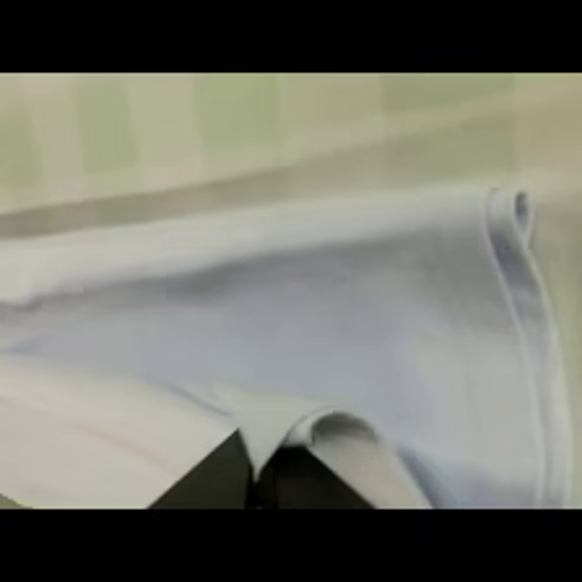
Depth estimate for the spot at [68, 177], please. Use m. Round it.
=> Looks like 0.31 m.
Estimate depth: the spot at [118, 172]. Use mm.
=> Its depth is about 288 mm.
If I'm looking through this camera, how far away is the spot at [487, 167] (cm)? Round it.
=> Close to 18 cm.
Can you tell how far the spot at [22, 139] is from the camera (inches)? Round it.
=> Approximately 13 in.
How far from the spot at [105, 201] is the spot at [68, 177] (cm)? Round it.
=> Best guess: 3 cm.
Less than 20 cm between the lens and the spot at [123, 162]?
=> nope
